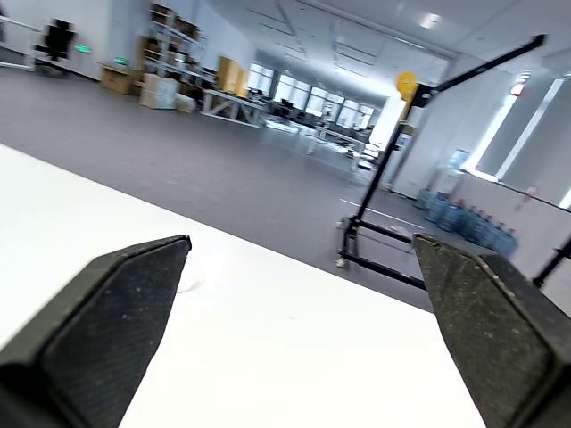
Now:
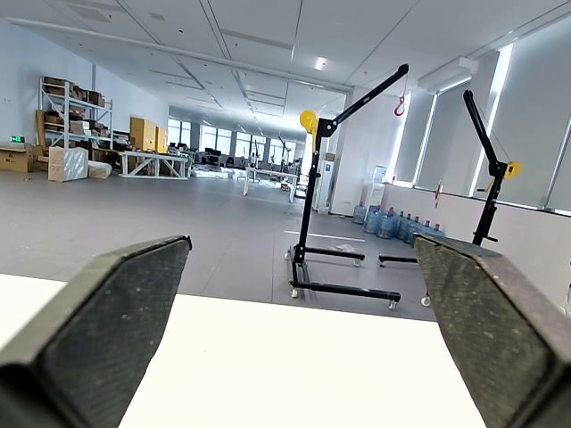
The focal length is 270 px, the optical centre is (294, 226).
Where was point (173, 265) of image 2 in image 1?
on the gripper
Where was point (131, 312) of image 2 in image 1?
on the gripper
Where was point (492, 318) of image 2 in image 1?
on the gripper
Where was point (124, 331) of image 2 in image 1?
on the gripper
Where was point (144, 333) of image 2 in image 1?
on the gripper
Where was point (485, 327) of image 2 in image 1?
on the gripper
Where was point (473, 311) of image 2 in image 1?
on the gripper
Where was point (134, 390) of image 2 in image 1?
on the gripper
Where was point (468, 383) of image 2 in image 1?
on the gripper
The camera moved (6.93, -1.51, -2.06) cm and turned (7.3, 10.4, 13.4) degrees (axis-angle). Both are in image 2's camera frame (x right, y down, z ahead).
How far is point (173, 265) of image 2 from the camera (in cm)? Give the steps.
Match in image 1: it moves with the camera, so can't triangulate
Depth by eye ~ 8.7 cm
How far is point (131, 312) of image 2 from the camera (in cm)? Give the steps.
Match in image 1: it moves with the camera, so can't triangulate
Depth by eye ~ 6.7 cm
